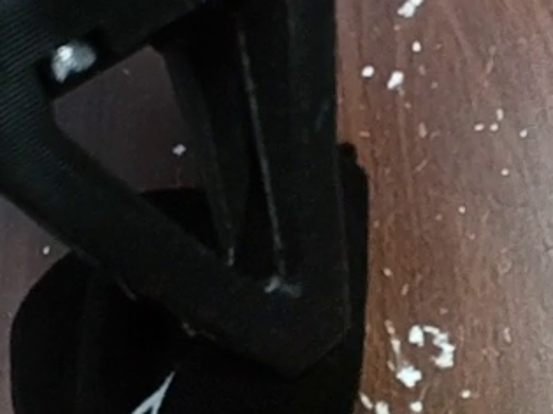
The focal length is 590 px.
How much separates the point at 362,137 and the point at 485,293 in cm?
4.5

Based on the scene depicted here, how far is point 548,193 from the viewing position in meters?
0.113

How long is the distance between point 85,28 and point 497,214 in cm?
8.9

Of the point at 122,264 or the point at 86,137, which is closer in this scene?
the point at 122,264

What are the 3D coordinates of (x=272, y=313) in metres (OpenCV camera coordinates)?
(0.000, 0.016, 0.089)

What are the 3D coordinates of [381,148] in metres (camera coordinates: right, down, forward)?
(0.024, -0.013, 0.130)

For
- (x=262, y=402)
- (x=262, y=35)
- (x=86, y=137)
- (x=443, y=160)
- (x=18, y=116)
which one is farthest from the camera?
(x=86, y=137)

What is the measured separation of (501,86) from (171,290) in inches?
3.45

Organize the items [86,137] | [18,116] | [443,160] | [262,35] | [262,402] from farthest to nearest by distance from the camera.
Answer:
[86,137]
[443,160]
[262,402]
[262,35]
[18,116]

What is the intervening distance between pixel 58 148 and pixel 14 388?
95mm

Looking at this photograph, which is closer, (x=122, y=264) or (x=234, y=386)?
(x=122, y=264)

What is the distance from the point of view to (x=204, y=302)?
0.266 feet

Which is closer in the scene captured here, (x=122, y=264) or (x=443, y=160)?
(x=122, y=264)

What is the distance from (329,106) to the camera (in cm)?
8.5

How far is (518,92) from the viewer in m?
0.122

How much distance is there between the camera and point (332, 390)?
0.103 meters

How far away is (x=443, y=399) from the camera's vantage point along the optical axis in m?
0.107

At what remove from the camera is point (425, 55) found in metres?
0.134

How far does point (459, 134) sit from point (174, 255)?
7.5 centimetres

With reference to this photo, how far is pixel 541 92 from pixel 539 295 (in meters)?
0.044

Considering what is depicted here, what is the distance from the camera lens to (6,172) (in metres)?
0.059

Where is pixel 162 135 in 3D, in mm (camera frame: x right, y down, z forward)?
(-30, -19, 154)

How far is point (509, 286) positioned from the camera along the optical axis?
0.110 m
